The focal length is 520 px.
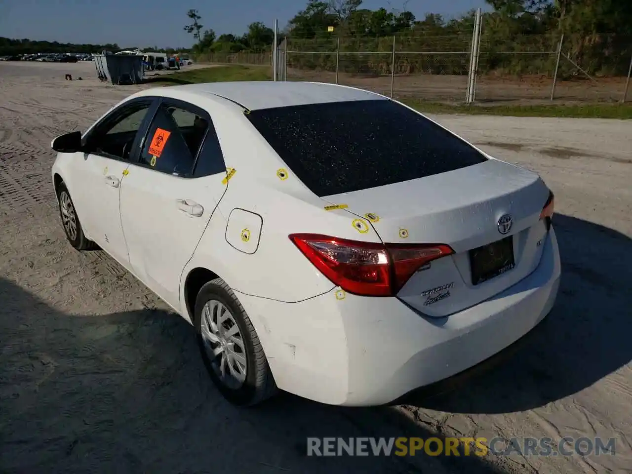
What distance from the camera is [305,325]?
226cm

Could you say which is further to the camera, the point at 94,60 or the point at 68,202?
the point at 94,60

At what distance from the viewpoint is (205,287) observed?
9.17 feet

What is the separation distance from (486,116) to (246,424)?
1320cm

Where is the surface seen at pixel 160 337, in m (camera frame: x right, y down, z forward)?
(-1.06, 0.68, 3.53)

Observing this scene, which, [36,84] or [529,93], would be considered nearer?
[529,93]

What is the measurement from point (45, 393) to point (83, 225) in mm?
1882

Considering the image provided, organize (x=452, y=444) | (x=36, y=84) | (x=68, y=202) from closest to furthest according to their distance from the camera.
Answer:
1. (x=452, y=444)
2. (x=68, y=202)
3. (x=36, y=84)

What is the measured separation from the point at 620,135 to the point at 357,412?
9.76 m

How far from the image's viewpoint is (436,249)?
7.24ft

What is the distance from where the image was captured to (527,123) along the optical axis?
12320 mm

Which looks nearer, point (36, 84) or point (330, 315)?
point (330, 315)

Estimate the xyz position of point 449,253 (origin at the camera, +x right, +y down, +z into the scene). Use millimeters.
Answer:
(574, 71, 2236)

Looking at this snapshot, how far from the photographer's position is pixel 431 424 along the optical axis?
2.74 m

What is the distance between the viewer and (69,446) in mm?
2602

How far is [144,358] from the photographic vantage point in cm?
329

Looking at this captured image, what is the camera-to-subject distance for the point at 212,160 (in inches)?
113

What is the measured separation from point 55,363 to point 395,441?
214 cm

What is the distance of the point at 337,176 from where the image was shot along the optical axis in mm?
2592

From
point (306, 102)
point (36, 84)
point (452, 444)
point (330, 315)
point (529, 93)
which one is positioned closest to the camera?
point (330, 315)

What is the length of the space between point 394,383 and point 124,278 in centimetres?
294

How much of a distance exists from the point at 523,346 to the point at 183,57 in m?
81.2

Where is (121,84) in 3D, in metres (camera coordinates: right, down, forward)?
(-9.97, -7.84, 26.70)
